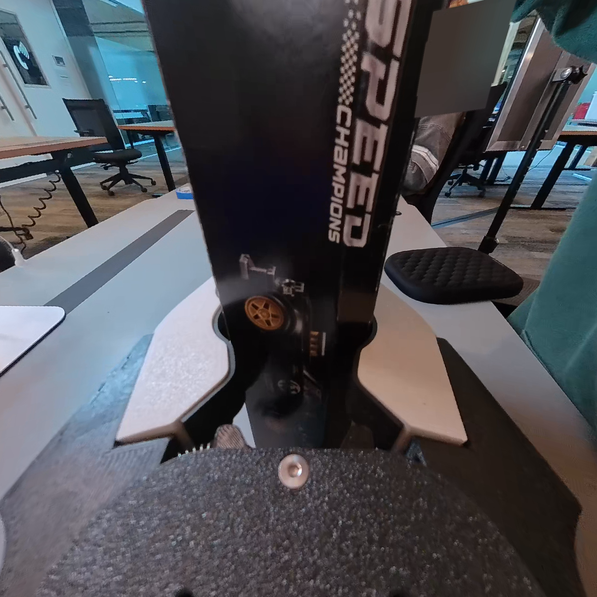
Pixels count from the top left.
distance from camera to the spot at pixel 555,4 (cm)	20.8
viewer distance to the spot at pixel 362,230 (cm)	5.9
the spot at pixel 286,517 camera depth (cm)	4.3
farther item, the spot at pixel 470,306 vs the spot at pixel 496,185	spot at pixel 496,185
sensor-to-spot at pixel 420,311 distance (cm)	32.6
